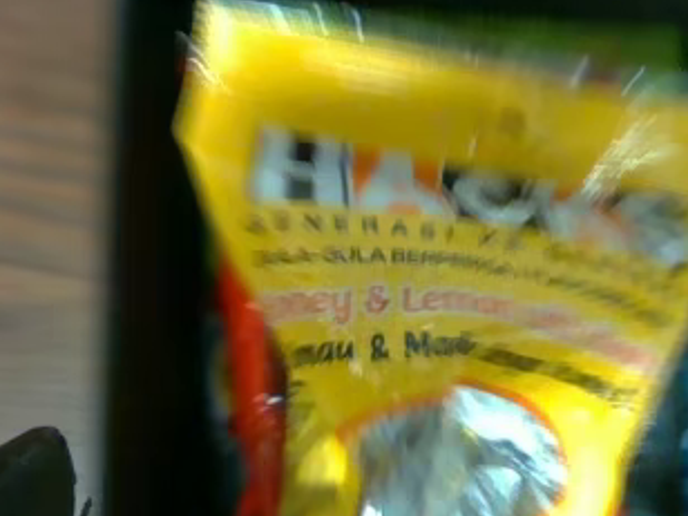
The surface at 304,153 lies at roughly 15.2cm from the camera.
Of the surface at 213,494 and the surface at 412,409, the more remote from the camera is the surface at 213,494.
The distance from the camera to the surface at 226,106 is 15.4cm.
